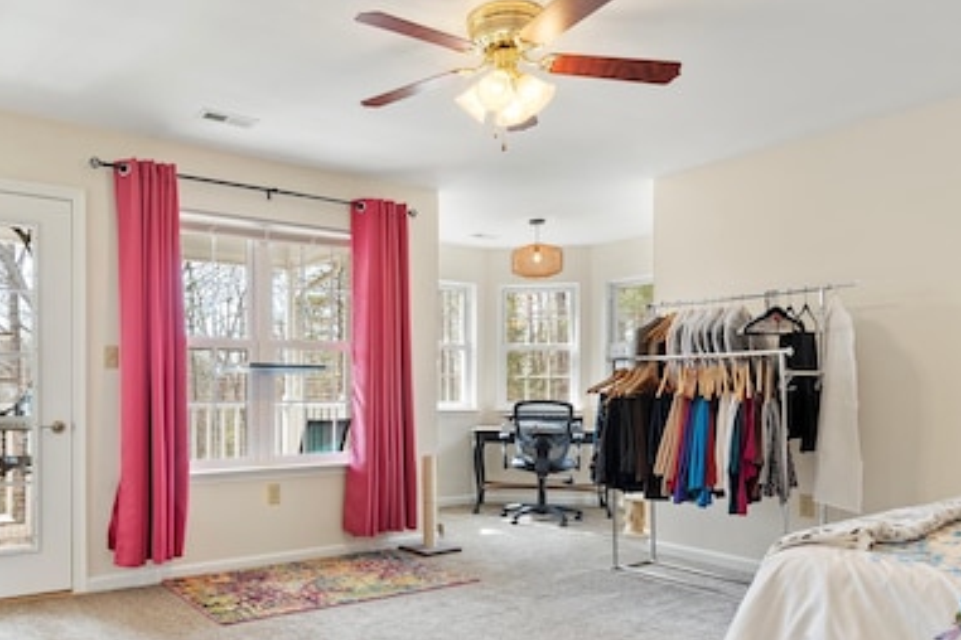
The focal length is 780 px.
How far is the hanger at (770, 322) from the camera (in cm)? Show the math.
Edge pixels: (742, 329), (806, 328)
Physical span ~ 34.5 cm
Span in pixels = sqrt((806 - 742)**2 + (329 - 328)**2) = 64 px
Depth = focal length * physical span / span in pixels = 780 * 34.5 / 64 = 420.5 cm
